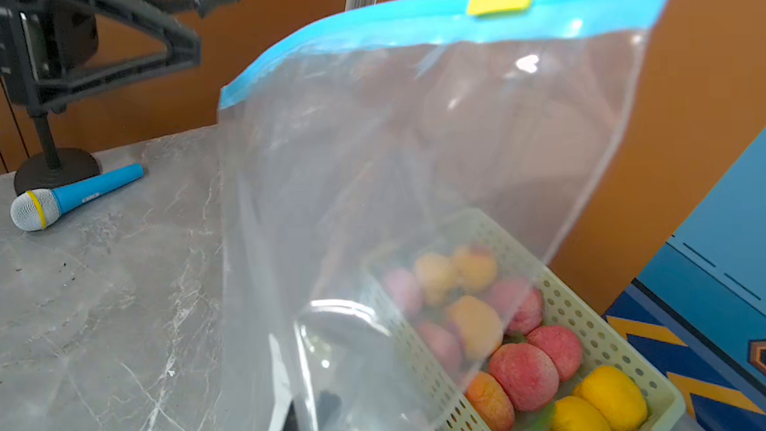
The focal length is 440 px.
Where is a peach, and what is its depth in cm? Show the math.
Location: (521, 367)
Endpoints: (504, 389), (548, 357)
Size in the image = √((548 − 504)² + (389 − 357)²) = 54 px
Actual size ≈ 5.8 cm
Distance = focal length × actual size ÷ size in the image = 440 × 5.8 ÷ 54 = 47.3 cm
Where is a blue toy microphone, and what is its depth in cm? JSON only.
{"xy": [43, 205], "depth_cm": 58.7}
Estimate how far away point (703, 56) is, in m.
0.454
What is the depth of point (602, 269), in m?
0.602
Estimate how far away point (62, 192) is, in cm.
61.1
